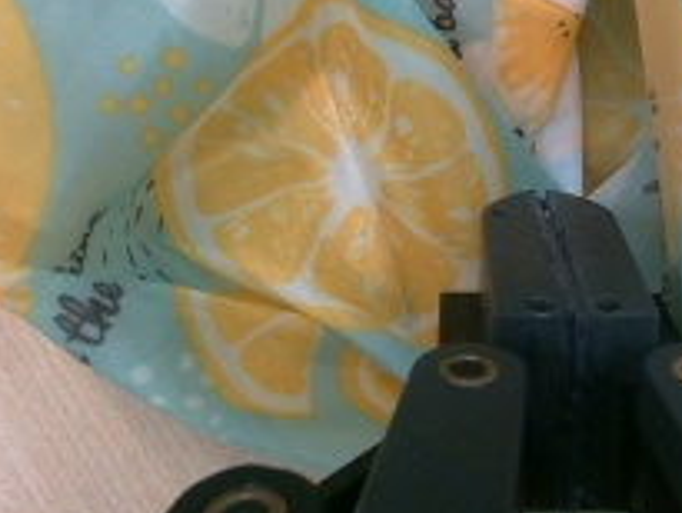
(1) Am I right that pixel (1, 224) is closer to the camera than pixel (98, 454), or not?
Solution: Yep.
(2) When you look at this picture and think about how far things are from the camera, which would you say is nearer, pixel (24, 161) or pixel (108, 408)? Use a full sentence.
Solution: Of pixel (24, 161) and pixel (108, 408), nearest the camera position is pixel (24, 161).
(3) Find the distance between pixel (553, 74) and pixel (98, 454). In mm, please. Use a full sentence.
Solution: As the crow flies, pixel (553, 74) to pixel (98, 454) is 97 mm.
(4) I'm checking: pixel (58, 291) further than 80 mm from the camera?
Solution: Yep.
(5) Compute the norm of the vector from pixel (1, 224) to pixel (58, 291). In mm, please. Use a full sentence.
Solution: Measured in 3D, the distance from pixel (1, 224) to pixel (58, 291) is 12 mm.
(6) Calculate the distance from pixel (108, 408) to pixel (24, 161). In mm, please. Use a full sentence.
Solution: The distance from pixel (108, 408) to pixel (24, 161) is 43 mm.
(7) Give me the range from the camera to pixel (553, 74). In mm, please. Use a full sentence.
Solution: The depth of pixel (553, 74) is 106 mm.
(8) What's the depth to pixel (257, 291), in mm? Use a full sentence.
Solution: The range from the camera to pixel (257, 291) is 108 mm.
